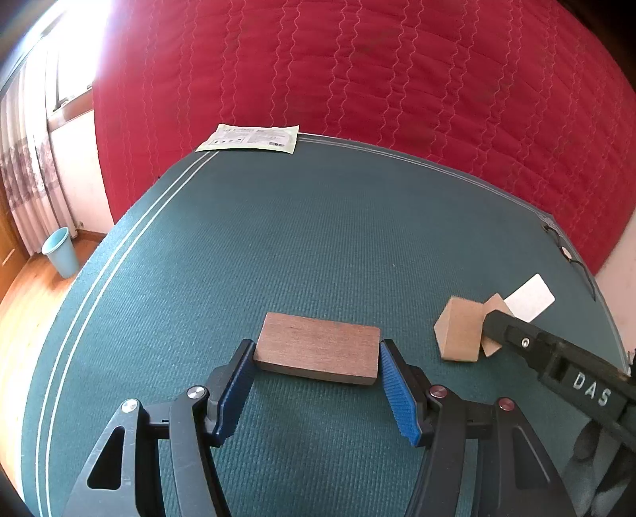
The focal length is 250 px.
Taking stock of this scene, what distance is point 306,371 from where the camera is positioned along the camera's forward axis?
110mm

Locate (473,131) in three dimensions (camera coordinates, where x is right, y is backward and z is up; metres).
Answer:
(0.286, -0.334, 0.279)

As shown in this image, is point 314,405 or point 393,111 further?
point 393,111

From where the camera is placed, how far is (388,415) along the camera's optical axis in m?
0.11

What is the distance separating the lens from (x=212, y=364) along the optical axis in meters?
0.12

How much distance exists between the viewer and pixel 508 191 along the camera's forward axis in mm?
397

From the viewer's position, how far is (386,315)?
0.514 ft

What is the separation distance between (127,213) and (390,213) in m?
0.27

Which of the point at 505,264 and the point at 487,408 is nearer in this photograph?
the point at 487,408

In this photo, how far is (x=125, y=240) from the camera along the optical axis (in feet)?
0.55

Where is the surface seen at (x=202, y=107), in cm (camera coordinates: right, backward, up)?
(-22.4, -34.5, 32.7)

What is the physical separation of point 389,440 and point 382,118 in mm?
444

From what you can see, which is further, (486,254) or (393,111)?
(393,111)

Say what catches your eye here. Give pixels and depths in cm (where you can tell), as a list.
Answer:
- red quilt [398, 80]: 29.8 cm
- blue bin [62, 257]
- green mat [318, 239]: 19.5 cm
- printed packet [251, 137]: 31.4 cm
- flat brown wooden block [316, 352]: 11.3 cm

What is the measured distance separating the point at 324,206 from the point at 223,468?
219 mm

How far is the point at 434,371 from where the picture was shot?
13.3 centimetres

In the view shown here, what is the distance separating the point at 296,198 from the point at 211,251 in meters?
0.10

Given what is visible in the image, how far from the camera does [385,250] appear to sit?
7.77 inches
